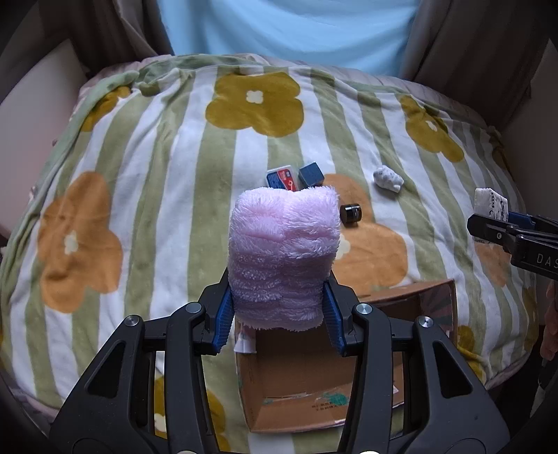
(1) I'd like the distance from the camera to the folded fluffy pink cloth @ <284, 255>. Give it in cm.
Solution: It's about 9.2 cm away.
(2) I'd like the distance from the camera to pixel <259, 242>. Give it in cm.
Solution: It's about 9.2 cm away.
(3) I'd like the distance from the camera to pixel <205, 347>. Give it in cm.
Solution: It's about 6.6 cm away.
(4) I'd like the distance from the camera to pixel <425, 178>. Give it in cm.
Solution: It's about 46.6 cm away.
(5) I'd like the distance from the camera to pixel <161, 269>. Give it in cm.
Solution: It's about 35.1 cm away.
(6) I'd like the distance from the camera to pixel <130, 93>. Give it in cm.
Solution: It's about 46.9 cm away.
